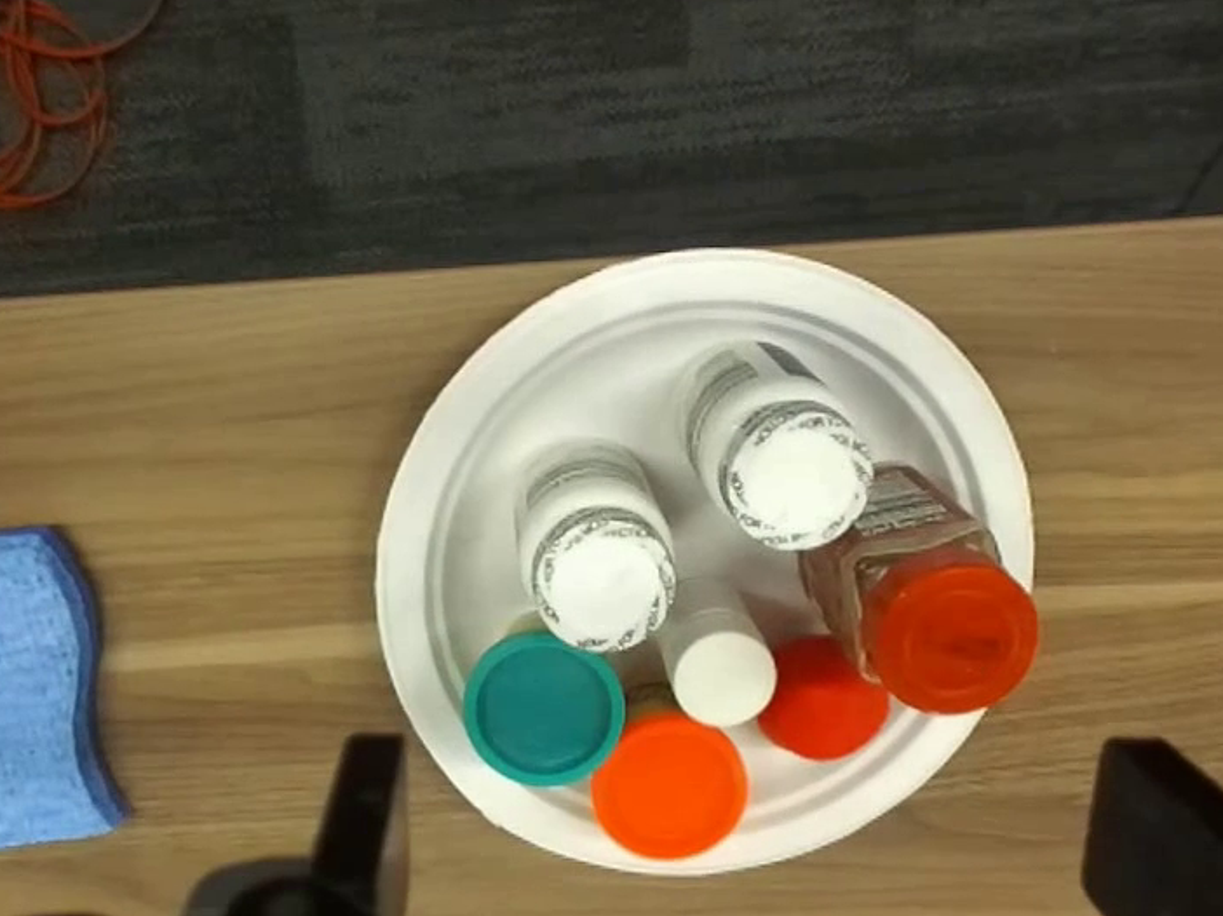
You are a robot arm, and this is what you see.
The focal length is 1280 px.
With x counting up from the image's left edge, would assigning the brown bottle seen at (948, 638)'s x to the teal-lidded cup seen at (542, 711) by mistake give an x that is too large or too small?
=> too large
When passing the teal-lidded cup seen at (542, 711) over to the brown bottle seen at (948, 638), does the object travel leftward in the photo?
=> no
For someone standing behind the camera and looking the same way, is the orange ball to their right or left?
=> right
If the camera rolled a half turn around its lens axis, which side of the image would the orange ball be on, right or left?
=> left
